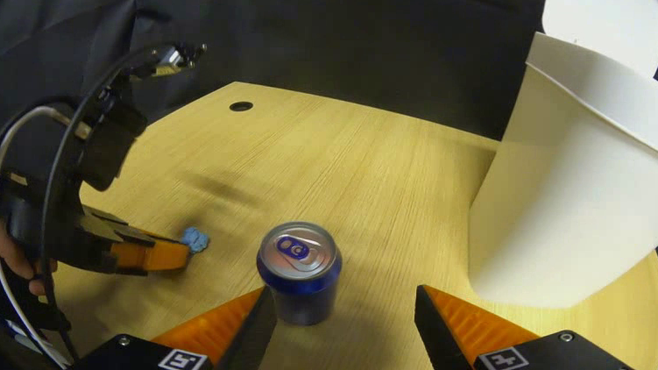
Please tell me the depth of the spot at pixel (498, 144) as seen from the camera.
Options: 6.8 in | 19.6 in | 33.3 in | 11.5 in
19.6 in

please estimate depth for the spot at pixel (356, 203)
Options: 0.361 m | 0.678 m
0.361 m

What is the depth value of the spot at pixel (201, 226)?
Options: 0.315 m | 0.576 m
0.315 m

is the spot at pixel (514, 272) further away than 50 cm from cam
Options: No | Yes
No

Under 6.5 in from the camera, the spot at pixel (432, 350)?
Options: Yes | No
Yes

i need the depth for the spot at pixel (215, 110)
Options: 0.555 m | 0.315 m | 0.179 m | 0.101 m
0.555 m

